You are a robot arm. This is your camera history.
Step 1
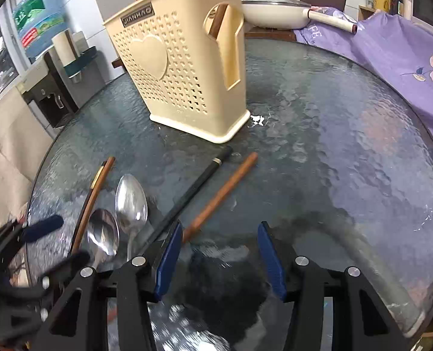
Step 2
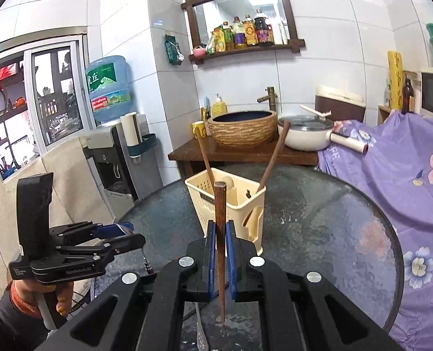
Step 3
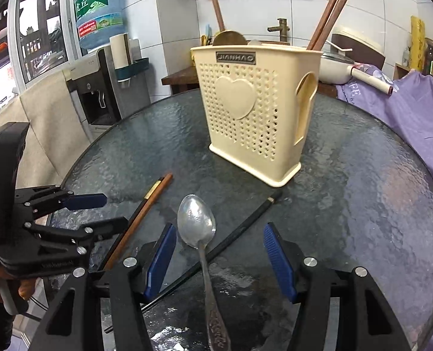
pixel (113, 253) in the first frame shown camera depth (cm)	13.0
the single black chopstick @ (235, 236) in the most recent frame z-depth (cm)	17.5
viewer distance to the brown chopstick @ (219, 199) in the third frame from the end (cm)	15.3
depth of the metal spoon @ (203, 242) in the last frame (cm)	16.8
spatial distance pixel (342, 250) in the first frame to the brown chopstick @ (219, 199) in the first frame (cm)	11.2
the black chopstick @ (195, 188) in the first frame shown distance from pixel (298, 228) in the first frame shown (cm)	9.4
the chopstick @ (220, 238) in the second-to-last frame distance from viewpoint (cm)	11.7
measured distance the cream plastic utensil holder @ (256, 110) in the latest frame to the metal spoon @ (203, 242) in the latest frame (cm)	14.0
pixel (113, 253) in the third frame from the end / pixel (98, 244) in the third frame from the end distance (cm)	1.6
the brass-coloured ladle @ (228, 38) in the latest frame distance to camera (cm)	19.1
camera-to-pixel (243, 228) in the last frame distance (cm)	18.1
